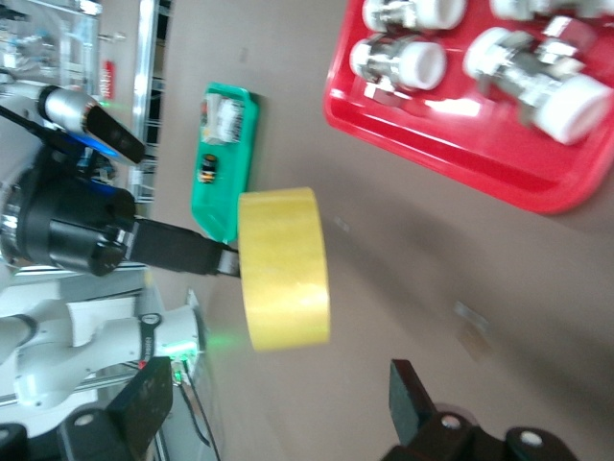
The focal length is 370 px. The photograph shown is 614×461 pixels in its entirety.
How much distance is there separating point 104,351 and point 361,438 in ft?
2.232

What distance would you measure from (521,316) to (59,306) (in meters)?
0.978

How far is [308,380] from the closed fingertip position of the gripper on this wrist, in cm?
43.8

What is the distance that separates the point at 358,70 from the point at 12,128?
326 mm

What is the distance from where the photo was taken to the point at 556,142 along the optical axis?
0.893 ft

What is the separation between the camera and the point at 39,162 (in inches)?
11.56

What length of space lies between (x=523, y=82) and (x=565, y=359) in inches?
8.16

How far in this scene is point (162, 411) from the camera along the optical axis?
0.141 metres

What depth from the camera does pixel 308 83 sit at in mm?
570

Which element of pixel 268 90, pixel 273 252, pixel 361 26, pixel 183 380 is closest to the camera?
pixel 273 252

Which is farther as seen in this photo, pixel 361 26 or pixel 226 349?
pixel 226 349

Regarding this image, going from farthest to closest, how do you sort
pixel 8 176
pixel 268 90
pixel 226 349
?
1. pixel 226 349
2. pixel 268 90
3. pixel 8 176

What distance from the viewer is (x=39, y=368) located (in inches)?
30.92

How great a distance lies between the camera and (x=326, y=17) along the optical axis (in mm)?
532

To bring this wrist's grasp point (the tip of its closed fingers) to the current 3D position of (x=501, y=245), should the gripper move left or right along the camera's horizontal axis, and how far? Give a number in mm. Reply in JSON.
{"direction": "right", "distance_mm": 177}

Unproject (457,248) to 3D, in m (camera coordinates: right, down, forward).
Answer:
(0.142, 0.016, 0.357)

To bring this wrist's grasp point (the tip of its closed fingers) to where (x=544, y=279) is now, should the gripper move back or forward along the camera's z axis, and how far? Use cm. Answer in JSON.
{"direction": "forward", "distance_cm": 12.8}

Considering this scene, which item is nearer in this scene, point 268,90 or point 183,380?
point 268,90

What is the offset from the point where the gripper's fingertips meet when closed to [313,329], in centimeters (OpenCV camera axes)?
(1.3, 0.8, 9.4)

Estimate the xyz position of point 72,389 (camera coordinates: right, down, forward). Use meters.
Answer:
(-0.529, 0.351, 0.820)

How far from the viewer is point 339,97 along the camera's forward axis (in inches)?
18.69

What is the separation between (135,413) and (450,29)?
0.400 meters

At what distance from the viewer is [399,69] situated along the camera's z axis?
35.4cm

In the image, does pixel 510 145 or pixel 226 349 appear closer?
pixel 510 145

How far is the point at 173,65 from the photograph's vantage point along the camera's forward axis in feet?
4.141

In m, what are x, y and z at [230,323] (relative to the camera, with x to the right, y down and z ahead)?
(-0.175, 0.203, 0.825)

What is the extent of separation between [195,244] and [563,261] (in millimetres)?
286
